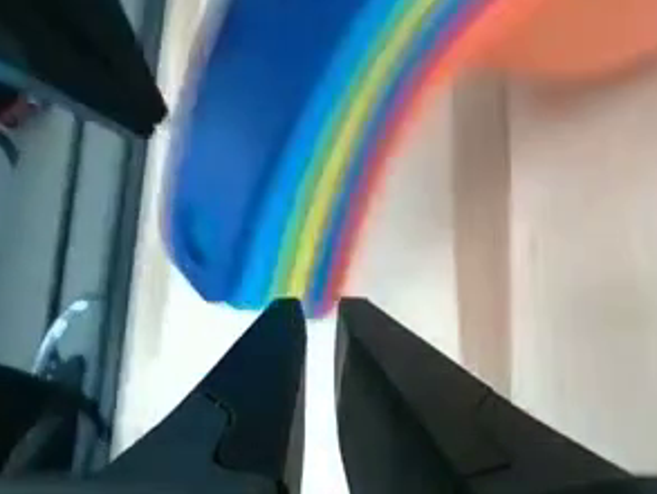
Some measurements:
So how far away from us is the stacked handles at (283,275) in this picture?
13.4 centimetres.
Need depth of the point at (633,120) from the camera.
15.0 centimetres.
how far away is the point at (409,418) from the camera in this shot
7.6 centimetres.
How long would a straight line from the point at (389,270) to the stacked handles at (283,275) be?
5.2 centimetres.
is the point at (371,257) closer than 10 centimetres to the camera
No.
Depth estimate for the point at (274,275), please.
13.4 centimetres.
